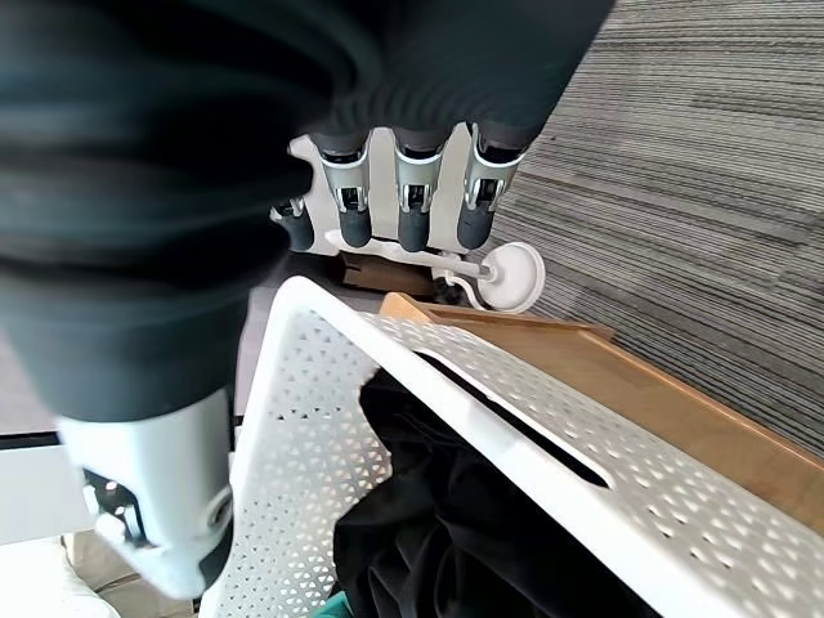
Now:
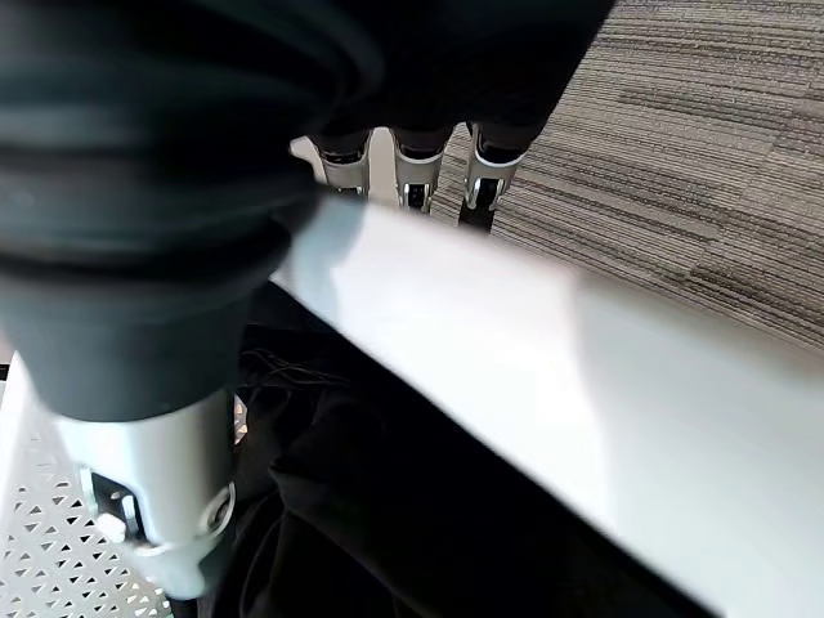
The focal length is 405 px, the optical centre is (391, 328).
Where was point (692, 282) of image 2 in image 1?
[780, 288]
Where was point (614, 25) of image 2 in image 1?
[681, 27]
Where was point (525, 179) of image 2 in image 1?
[596, 190]
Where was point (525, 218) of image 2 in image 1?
[598, 228]
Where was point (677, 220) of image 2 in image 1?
[762, 225]
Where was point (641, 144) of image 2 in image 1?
[718, 149]
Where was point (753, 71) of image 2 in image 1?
out of view
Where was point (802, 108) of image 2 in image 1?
out of view
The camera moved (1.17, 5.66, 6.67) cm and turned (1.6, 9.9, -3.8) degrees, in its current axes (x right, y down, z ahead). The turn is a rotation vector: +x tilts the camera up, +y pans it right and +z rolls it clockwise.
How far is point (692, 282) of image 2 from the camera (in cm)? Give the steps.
Same point in image 1: (780, 288)
Lens distortion: small
Without the rotation = (780, 288) rotated by (-1.6, -9.9, 3.8) degrees = (664, 324)
Shift in y = 324 - 282 = 42 px
Pixels from centre = 324 - 328 = -4 px
Depth = (focal length · move down - pixels from centre · move ahead) / shift = (405 · 5.66 - (-4) · 6.67) / 42 = (2292.3 - (-26.68)) / 42 = 2318.98 / 42 = 55.2 cm
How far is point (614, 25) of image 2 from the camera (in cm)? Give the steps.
Same point in image 1: (681, 27)
Lens distortion: small
Without the rotation = (681, 27) rotated by (-1.6, -9.9, 3.8) degrees = (598, 88)
Shift in y = 88 - 25 = 63 px
Pixels from centre = 88 - 328 = -240 px
Depth = (focal length · move down - pixels from centre · move ahead) / shift = (405 · 5.66 - (-240) · 6.67) / 63 = (2292.3 - (-1600.8)) / 63 = 3893.1 / 63 = 61.8 cm
